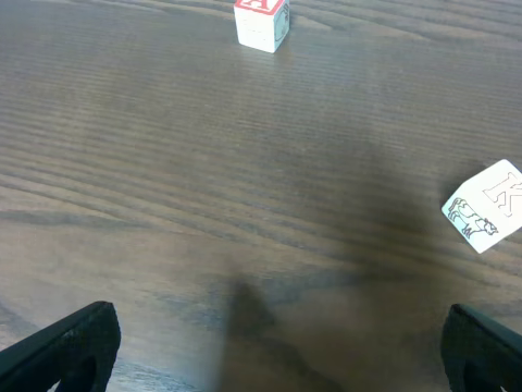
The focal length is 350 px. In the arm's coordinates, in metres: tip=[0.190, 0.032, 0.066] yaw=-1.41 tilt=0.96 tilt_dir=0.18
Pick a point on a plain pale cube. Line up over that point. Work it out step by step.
Plain pale cube: pixel (260, 31)
Where the gripper would land: (277, 351)
Offset right in the image ≈ -0.012 m
Offset up in the image ≈ 0.205 m
Image right, in the arm's axes = (cos(yaw), sin(yaw)) = (cos(-1.41), sin(-1.41)) = (0.160, -0.987)
Image up, in the arm's axes = (-sin(yaw), cos(yaw)) = (0.987, 0.160)
Move = offset right · image right + offset up · image up = -0.012 · (0.160, -0.987) + 0.205 · (0.987, 0.160) = (0.200, 0.045) m
New position = tip + move = (0.190, 0.032) + (0.200, 0.045) = (0.390, 0.077) m
Length of the move = √(0.200² + 0.045²) = 0.205 m
Lined up to begin with (within 0.02 m)? 0.205 ≥ 0.02, so no
